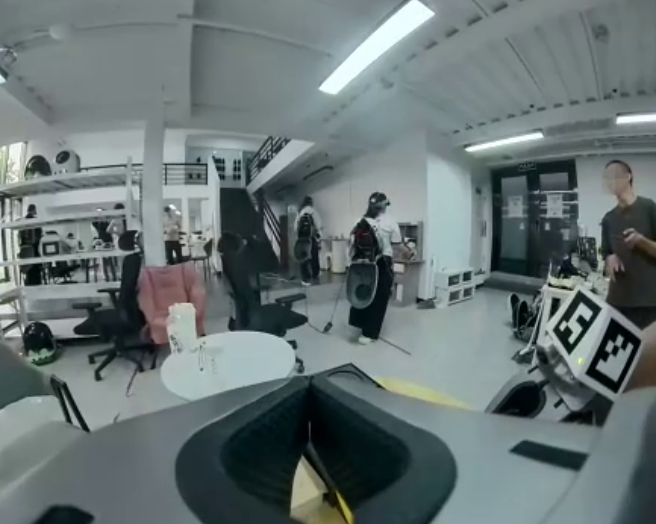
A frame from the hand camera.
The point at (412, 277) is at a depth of 357 centimeters.
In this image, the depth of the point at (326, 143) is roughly 339 centimeters.
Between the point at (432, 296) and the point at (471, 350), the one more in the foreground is the point at (471, 350).
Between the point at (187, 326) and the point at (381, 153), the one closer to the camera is the point at (187, 326).
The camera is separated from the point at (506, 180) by 422 centimeters.
